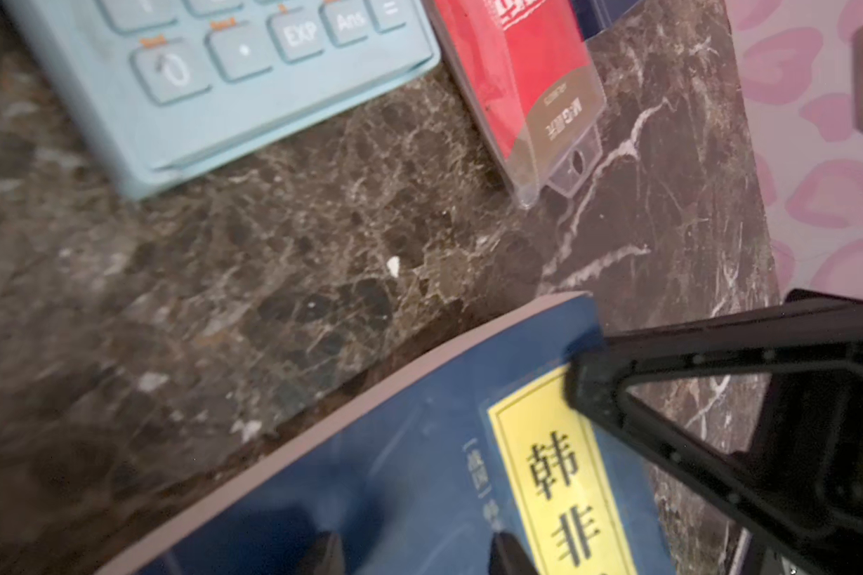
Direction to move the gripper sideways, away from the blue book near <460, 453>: left.
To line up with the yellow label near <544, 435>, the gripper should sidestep right.
